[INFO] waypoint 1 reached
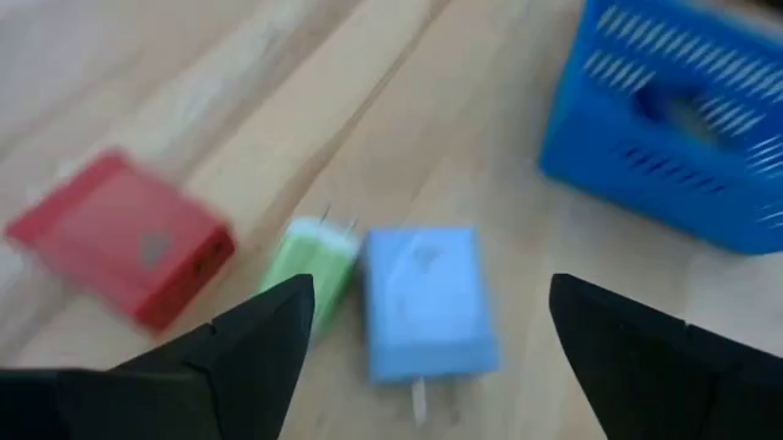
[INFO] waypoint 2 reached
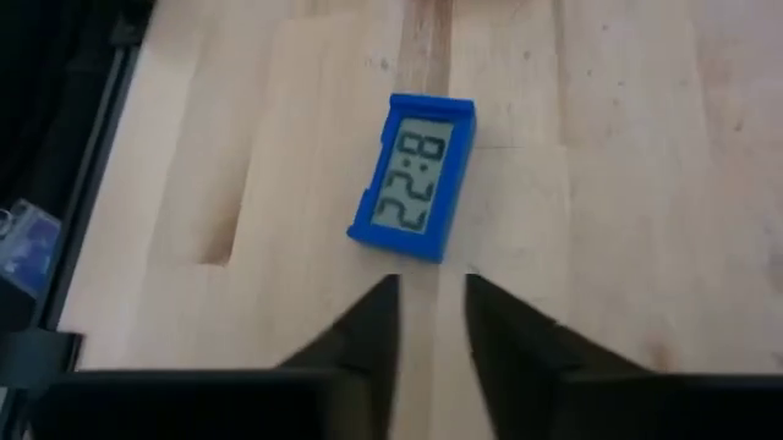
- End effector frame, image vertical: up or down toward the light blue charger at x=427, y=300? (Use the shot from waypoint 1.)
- down
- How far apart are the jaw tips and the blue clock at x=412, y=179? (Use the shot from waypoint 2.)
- 2.3 in
